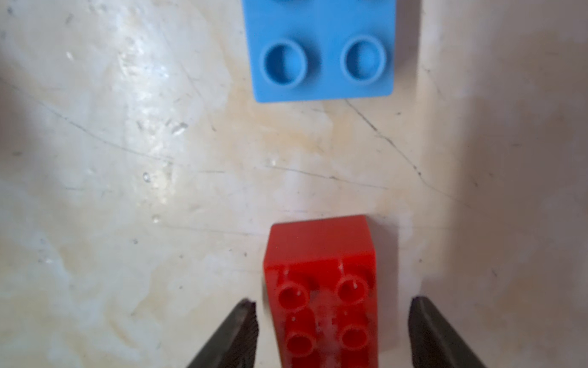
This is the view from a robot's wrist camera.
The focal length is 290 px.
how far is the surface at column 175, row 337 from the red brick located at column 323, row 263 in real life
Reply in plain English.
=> They're about 8cm apart.
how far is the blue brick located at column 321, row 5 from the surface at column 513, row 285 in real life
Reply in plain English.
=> They're about 12cm apart.
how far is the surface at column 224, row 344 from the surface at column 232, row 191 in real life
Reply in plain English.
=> They're about 4cm apart.
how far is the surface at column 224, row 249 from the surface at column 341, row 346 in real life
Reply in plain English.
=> They're about 5cm apart.
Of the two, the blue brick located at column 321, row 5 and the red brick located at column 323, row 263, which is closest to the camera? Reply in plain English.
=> It looks like the blue brick is nearer.
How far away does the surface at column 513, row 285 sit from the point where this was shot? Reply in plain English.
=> Looks like 11cm.
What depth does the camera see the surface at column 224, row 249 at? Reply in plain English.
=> Its depth is about 11cm.
